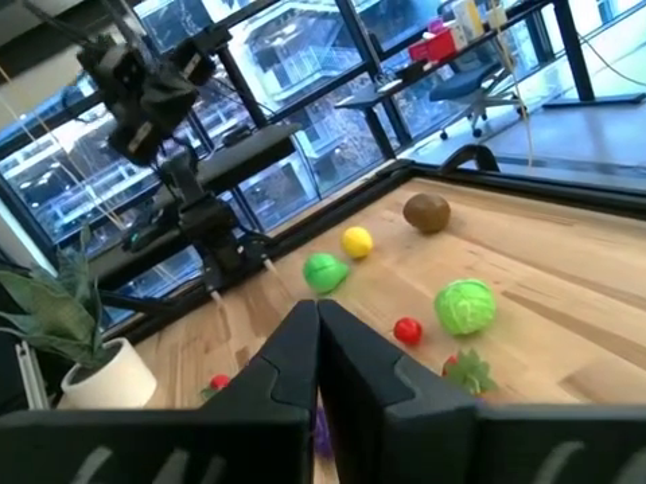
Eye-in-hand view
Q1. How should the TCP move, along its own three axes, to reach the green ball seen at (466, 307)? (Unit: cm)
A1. right by 14.3, down by 12.0 and forward by 22.5

